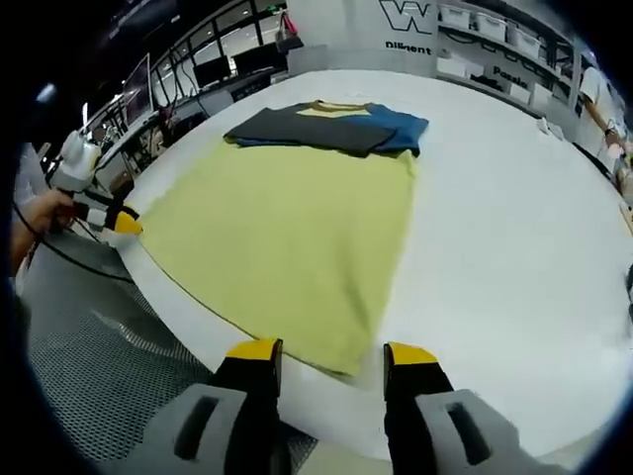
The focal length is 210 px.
Of the surface at (463, 295) and the T-shirt at (286, 227), the one in front from the camera's view is the surface at (463, 295).
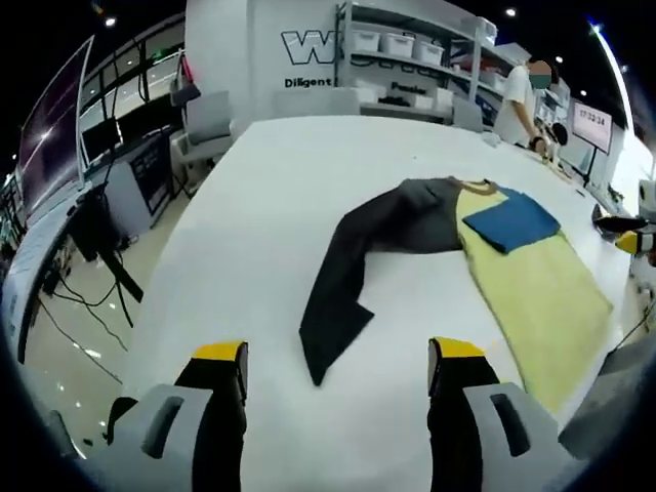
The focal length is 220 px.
Of the white table at (246, 205) and the surface at (220, 236), the one in front from the camera's view is the surface at (220, 236).
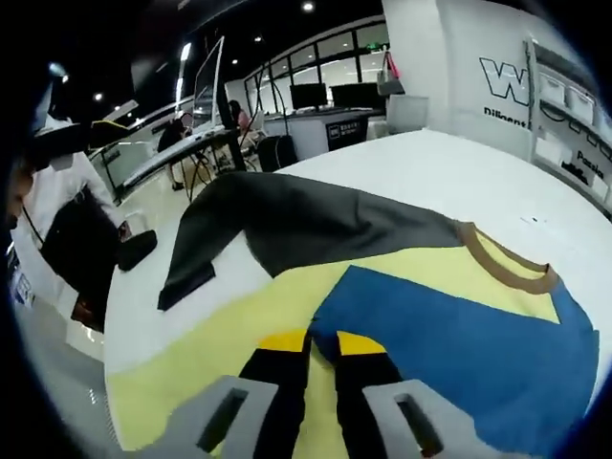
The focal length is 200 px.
Of the garment at (239, 335) and the dark sleeve at (287, 225), the one in front from the camera's view is the garment.
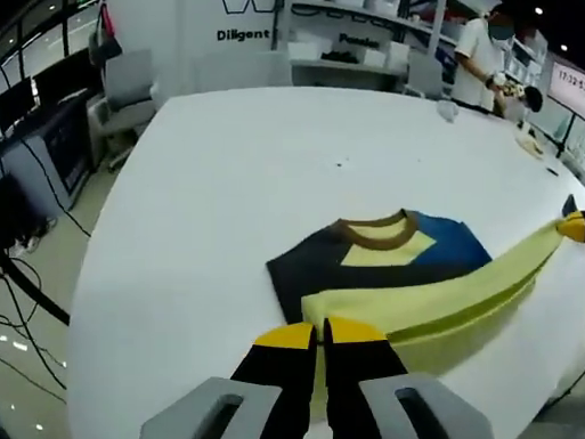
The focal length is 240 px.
Of the surface at (308, 194) and the white table at (198, 225), the one in front from the camera's view is the white table at (198, 225).
